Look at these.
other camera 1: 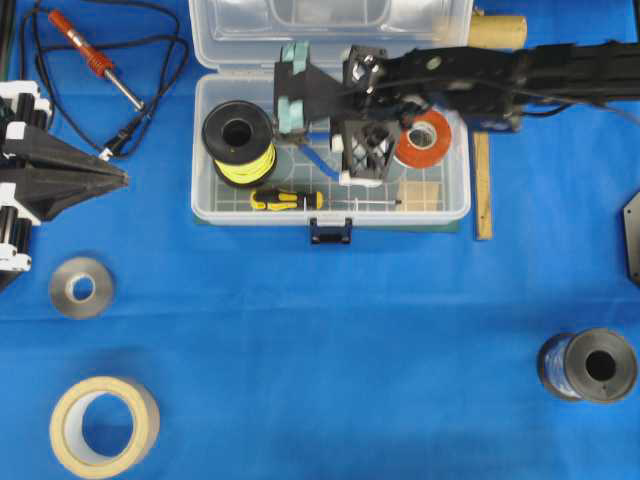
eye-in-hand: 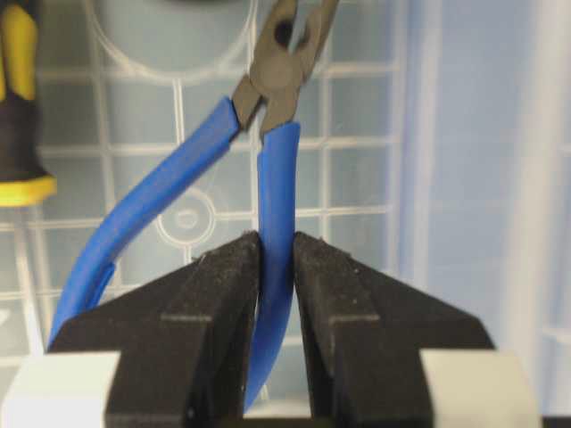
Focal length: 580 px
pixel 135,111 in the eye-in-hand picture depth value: 211 mm
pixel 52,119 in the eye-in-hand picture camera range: 212 mm
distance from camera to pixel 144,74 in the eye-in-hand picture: 210 mm
